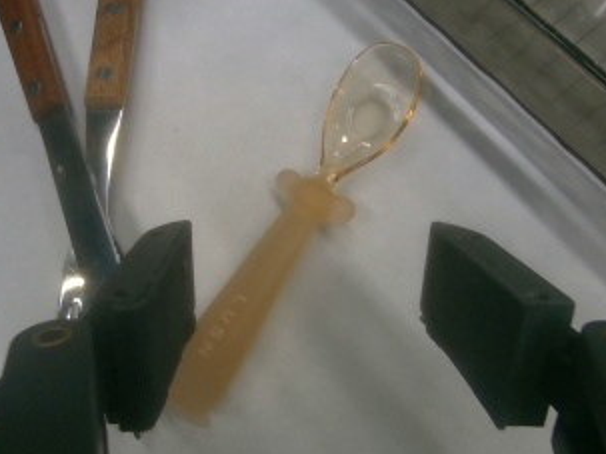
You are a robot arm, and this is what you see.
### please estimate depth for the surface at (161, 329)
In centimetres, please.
7.2 cm.

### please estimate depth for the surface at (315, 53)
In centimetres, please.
15.8 cm.

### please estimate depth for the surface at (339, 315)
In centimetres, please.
13.8 cm.

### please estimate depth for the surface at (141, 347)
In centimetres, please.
6.6 cm.

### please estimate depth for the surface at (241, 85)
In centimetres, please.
15.5 cm.

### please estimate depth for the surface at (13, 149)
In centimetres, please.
14.7 cm.

